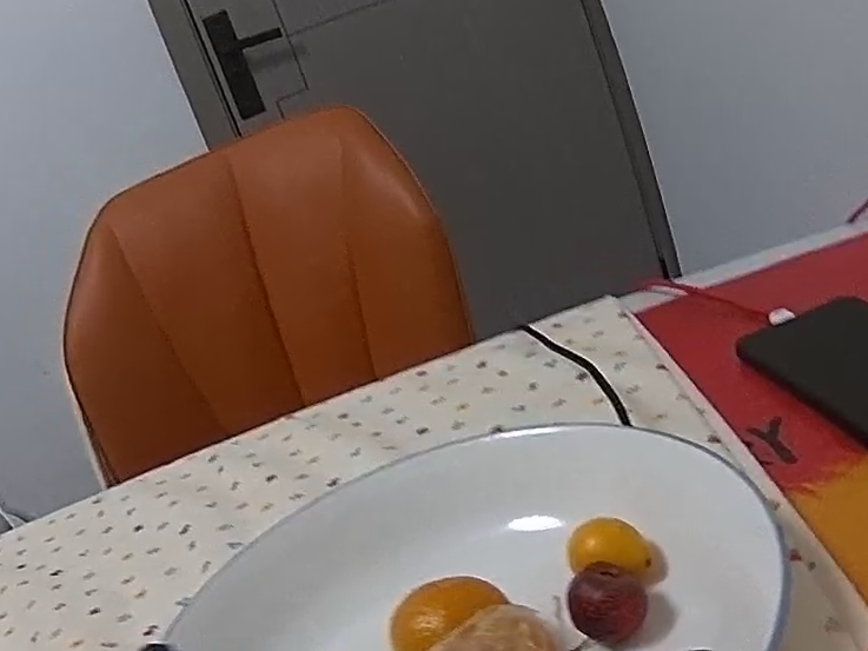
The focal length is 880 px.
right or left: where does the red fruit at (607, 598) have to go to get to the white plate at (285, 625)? left
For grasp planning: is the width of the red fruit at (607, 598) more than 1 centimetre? yes
